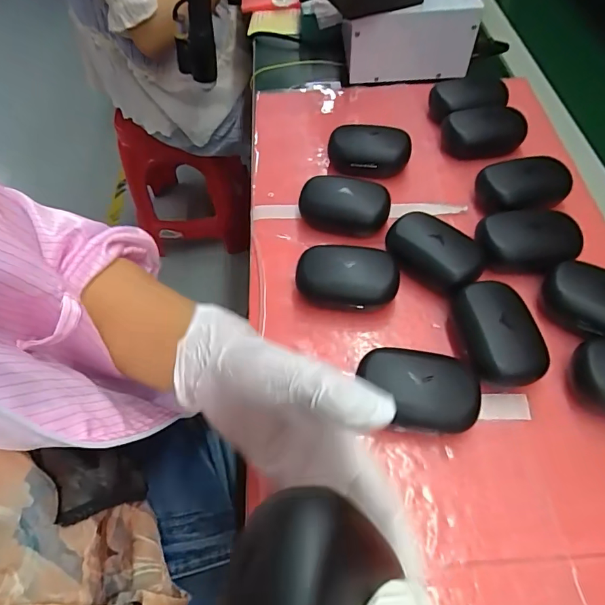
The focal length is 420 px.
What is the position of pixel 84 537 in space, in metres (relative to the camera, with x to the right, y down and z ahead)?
(-0.096, 0.104, 0.186)

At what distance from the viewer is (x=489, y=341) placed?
0.316 metres

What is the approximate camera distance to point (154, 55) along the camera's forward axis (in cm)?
81.3

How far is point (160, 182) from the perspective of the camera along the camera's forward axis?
1.657m

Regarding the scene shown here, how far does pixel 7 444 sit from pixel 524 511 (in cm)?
29.7

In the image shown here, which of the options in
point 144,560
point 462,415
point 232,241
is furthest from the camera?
point 232,241

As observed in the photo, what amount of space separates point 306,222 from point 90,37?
812 mm

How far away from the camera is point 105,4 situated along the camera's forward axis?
75.6cm

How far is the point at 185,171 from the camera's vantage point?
1581 mm

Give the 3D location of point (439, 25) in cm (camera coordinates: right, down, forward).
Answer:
(16.0, -32.3, 49.8)

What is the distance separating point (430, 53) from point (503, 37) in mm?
103

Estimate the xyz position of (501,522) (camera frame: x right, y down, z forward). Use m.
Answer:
(0.129, 0.143, 0.276)

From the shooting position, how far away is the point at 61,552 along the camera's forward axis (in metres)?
0.171

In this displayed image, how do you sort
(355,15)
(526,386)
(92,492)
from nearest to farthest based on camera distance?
1. (92,492)
2. (526,386)
3. (355,15)

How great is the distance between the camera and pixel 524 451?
0.302m

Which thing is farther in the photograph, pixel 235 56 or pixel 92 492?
pixel 235 56

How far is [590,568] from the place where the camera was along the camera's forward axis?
0.854 feet

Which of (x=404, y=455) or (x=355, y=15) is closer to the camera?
(x=404, y=455)

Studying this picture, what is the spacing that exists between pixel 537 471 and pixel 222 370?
0.233 meters

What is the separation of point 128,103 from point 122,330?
34.85 inches

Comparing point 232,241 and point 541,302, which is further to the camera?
point 232,241

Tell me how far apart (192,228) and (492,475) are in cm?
117.9

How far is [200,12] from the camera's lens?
0.592 m
